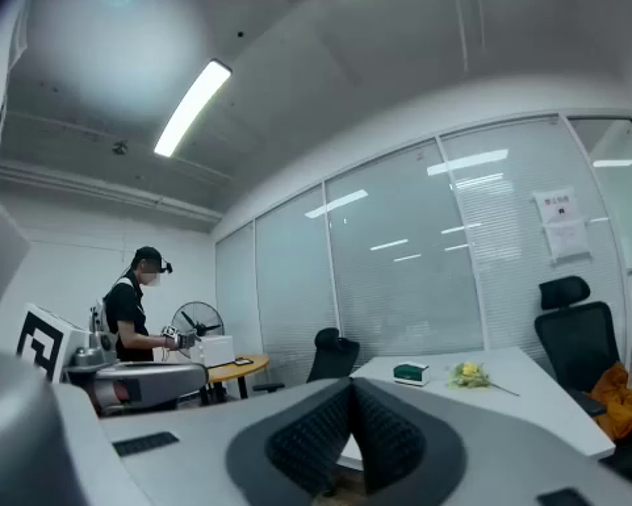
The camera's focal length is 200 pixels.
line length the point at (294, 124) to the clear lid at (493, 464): not in frame
the green box observed depth: 0.74 metres
straight-line distance the point at (471, 284) to the point at (494, 220): 0.47 metres
